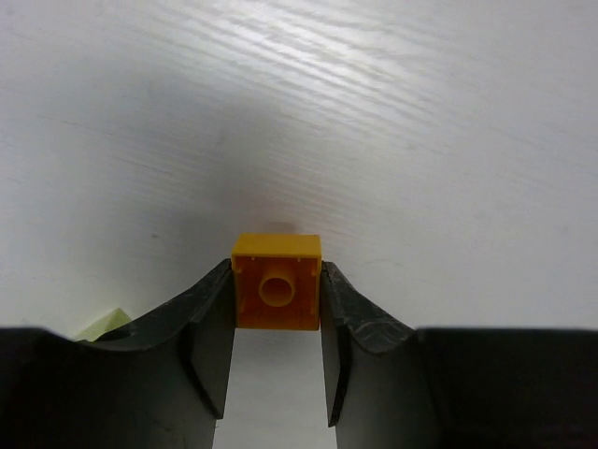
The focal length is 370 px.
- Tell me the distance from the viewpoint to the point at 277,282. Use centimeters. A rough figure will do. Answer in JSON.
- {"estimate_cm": 13}
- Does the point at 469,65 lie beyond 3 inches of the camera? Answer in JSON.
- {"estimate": true}
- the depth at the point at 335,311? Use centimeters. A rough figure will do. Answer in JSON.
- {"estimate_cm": 9}
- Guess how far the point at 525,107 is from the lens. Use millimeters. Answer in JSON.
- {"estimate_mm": 155}
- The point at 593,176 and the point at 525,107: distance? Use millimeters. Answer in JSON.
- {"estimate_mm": 51}
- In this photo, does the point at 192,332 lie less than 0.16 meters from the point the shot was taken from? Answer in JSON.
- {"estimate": true}
